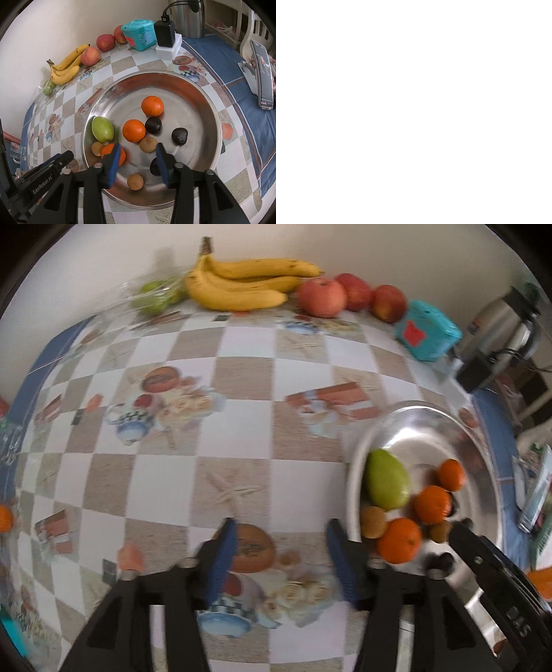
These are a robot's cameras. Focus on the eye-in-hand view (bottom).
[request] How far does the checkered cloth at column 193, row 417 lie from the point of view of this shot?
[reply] 18.8 cm
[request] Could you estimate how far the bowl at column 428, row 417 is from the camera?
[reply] 18.8 cm
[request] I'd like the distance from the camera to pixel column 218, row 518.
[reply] 16.2 cm
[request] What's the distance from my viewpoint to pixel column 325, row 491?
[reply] 17.7 cm
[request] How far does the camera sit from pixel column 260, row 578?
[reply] 14.9 cm
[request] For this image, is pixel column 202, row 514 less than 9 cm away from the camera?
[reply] no
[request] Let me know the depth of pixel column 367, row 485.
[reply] 16.2 cm
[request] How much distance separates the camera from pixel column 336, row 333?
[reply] 24.8 cm
